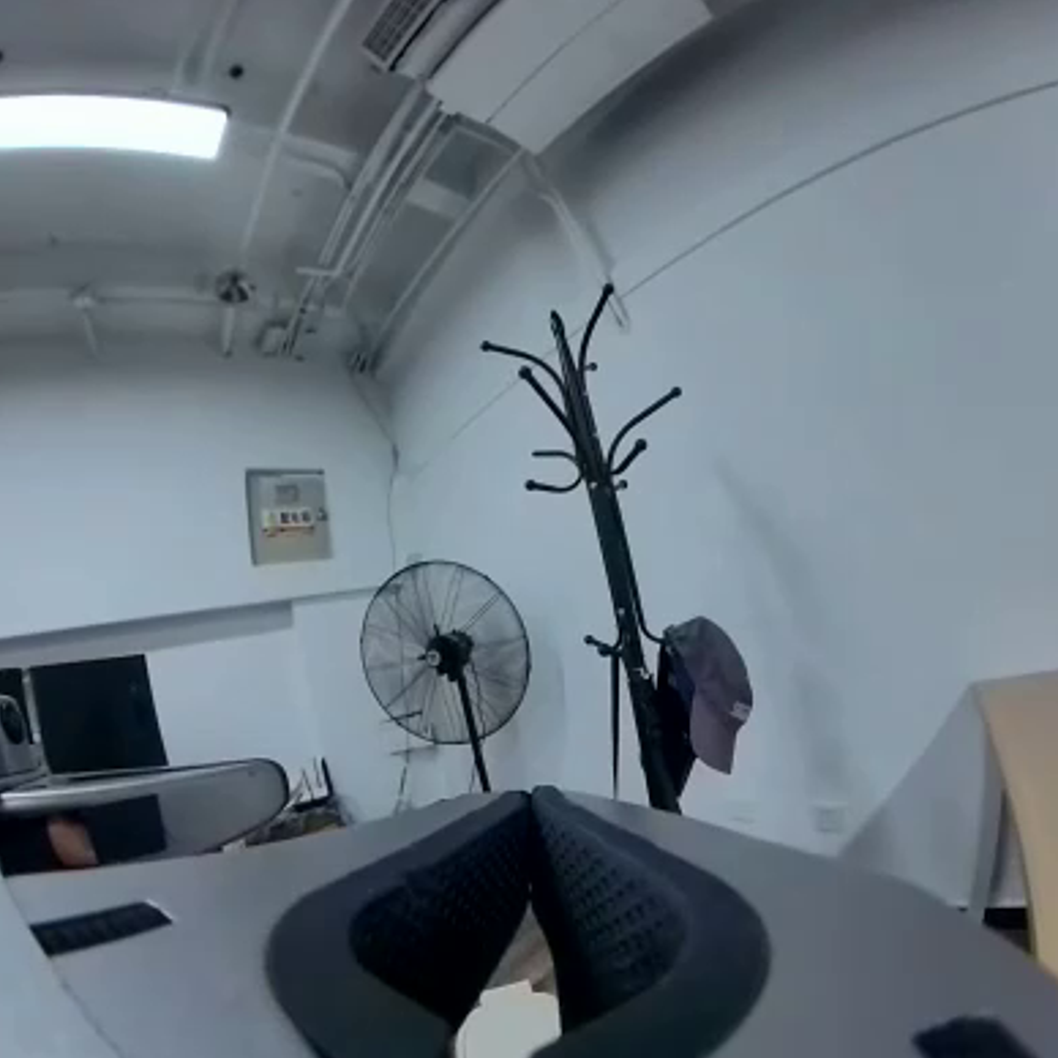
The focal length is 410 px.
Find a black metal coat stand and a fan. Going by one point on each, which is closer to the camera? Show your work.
Black metal coat stand: at (595, 467), depth ≈ 84.6 cm
Fan: at (445, 642), depth ≈ 187.0 cm
Comparison: 84.6 < 187.0
Closer: black metal coat stand
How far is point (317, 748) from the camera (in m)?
2.31
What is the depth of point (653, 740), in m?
0.81
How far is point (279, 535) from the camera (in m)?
2.36
